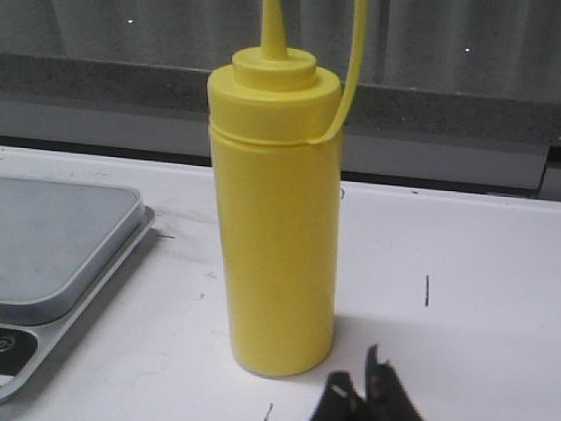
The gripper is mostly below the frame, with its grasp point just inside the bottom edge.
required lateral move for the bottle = left
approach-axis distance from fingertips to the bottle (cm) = 15.4
